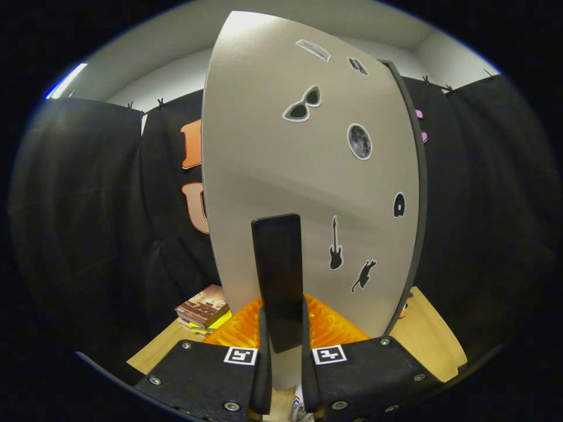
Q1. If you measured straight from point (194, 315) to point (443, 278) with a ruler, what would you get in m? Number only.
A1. 0.510

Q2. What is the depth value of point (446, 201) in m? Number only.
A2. 0.283

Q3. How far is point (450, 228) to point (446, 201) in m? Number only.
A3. 0.068

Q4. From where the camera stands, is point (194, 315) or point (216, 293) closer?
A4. point (194, 315)

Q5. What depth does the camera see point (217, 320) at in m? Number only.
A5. 0.213

